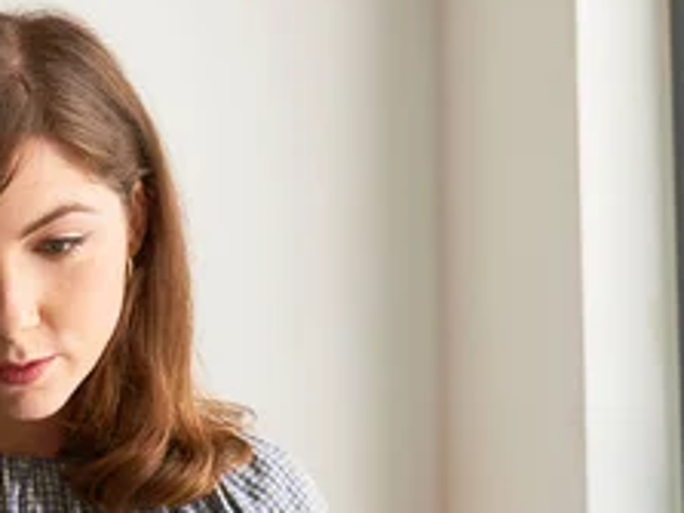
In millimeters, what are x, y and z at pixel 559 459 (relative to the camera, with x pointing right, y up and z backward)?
(242, -225, -2251)

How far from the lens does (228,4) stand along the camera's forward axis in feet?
8.21

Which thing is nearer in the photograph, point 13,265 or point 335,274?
point 13,265

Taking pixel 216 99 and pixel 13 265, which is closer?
pixel 13 265

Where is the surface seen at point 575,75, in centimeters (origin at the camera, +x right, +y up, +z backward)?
(26, 20, -230)

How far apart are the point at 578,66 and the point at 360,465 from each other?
1.82 feet

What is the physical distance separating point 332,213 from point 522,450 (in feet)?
1.30

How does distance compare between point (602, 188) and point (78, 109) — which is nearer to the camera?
point (78, 109)

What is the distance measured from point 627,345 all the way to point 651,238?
129mm

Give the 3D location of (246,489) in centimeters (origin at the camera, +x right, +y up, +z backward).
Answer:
(-7, -16, -138)

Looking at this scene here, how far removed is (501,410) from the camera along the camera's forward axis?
94.0 inches

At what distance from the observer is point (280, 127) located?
2.50 meters

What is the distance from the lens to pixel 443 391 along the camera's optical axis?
253 cm

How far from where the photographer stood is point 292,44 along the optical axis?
253 cm

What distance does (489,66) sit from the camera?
2491 mm

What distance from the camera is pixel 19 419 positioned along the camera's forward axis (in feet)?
4.46

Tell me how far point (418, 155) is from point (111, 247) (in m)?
1.31

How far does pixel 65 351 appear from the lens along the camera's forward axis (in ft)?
4.19

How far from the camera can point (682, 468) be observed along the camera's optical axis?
2.24 m

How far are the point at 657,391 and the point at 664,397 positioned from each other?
0.01 metres

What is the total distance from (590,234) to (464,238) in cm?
28
